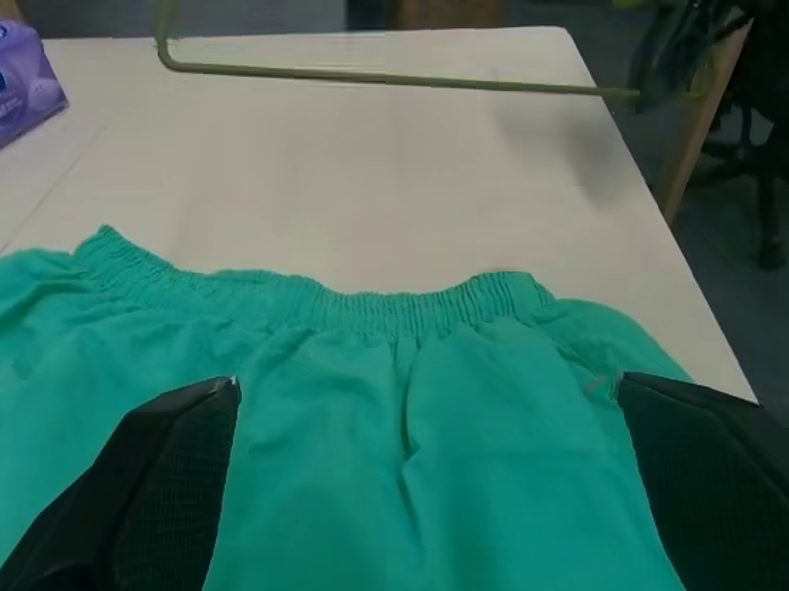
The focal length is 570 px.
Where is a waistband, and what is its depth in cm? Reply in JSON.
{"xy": [253, 297], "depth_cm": 24.6}
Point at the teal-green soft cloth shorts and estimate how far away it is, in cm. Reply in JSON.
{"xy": [437, 514], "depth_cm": 16.9}
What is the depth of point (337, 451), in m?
0.184
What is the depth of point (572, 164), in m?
0.338
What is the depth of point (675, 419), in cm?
8.5
